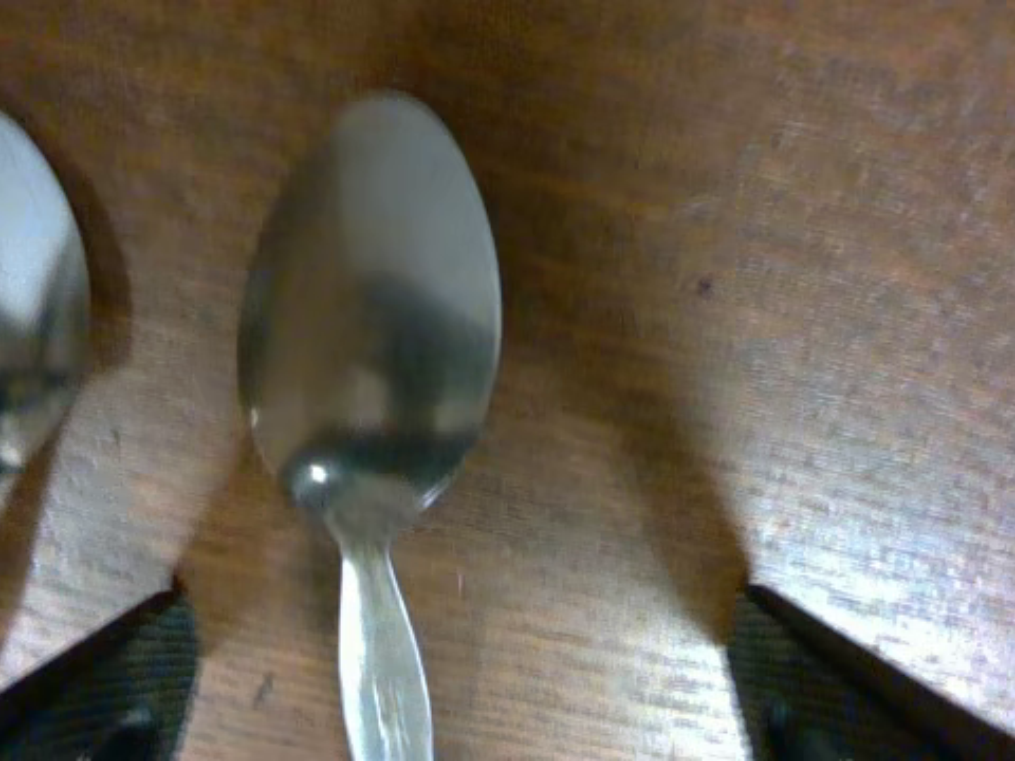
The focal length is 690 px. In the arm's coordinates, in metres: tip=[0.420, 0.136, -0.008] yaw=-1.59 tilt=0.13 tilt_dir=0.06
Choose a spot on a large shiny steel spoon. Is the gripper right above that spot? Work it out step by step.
Large shiny steel spoon: pixel (373, 307)
Where the gripper would land: (459, 618)
Error right in the picture ≈ -0.009 m
Error up in the picture ≈ 0.047 m
Picture right, in the arm's axes = (cos(yaw), sin(yaw)) = (cos(-1.59), sin(-1.59)) = (-0.019, -1.000)
Picture up, in the arm's axes = (-sin(yaw), cos(yaw)) = (1.000, -0.019)
Move = error right * picture right + error up * picture up = -0.009 * (-0.019, -1.000) + 0.047 * (1.000, -0.019) = (0.047, 0.008) m
Goal = tip + move = (0.420, 0.136) + (0.047, 0.008) = (0.467, 0.144) m
Distance to move = sqrt(0.047^2 + 0.008^2) = 0.048 m
Lined up (within 0.02 m)? 0.048 >= 0.02, so no
